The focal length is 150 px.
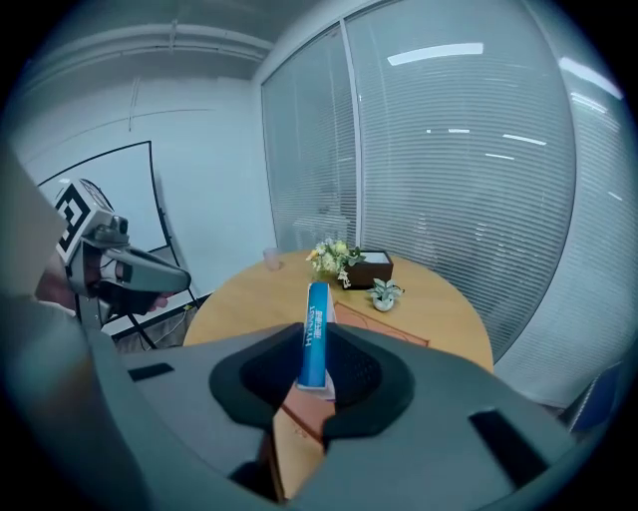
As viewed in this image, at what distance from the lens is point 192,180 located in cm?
117.4

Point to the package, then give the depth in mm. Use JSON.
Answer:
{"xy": [315, 335], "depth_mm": 108}

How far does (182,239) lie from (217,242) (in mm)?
379

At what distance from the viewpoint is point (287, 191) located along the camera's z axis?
53.88 inches

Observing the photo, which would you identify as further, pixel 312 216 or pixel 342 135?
pixel 312 216

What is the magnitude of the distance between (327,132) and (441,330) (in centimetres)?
120.7

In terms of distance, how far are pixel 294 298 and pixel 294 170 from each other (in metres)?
1.125

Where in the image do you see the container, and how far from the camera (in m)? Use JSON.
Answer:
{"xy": [373, 322], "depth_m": 0.324}

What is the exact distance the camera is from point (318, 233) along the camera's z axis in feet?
4.122

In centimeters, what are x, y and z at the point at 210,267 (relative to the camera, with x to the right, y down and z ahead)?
(-122.7, 18.3, 151.4)

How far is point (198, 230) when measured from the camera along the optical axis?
1342 millimetres

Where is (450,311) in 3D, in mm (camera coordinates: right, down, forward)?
(446, 202, 392)

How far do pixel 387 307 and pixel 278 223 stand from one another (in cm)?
148.8

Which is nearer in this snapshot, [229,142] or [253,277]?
[253,277]

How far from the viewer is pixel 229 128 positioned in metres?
1.211

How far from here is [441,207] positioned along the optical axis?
0.585 meters

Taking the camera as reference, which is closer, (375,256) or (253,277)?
(375,256)

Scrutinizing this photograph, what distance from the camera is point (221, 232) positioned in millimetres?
1490

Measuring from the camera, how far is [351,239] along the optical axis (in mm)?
1032
